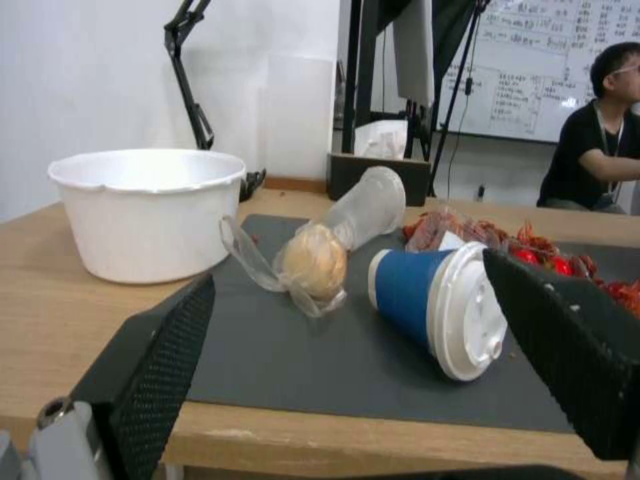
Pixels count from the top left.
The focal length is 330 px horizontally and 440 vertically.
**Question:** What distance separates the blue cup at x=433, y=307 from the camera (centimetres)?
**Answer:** That's 25.6 centimetres.

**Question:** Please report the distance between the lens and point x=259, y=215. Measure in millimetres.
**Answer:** Roughly 616 millimetres.

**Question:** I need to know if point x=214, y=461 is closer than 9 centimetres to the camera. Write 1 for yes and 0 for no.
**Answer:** 0

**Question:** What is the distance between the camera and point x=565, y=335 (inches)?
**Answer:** Close to 3.1 inches.

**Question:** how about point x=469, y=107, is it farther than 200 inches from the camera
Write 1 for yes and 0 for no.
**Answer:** 0

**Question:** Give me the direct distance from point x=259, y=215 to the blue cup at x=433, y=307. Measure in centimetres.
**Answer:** Around 42.0 centimetres.

